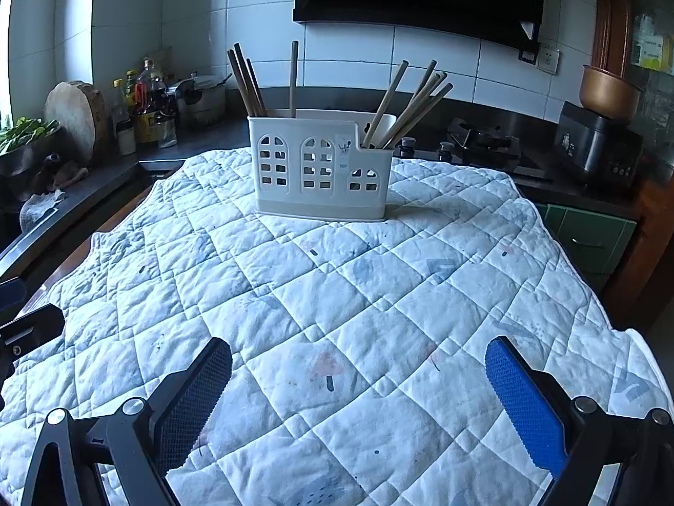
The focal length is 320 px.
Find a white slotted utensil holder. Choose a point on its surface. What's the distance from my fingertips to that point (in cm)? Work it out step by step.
Where the fingertips would meet: at (358, 339), depth ≈ 12.9 cm
White slotted utensil holder: at (310, 162), depth ≈ 39.6 cm
Forward = object depth - fingertip depth = 39.6 - 12.9 = 26.7 cm
Right of the fingertips ≈ -6.0 cm
Down from the fingertips ≈ -15.2 cm
Straight-line distance = √(forward² + right² + down²) = √(26.7² + (-6.0)² + (-15.2)²) = 31.3 cm
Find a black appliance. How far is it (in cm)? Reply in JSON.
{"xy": [597, 149], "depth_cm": 68.9}
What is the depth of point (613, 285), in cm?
83.4
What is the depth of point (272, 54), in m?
1.010
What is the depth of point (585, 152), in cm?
73.5
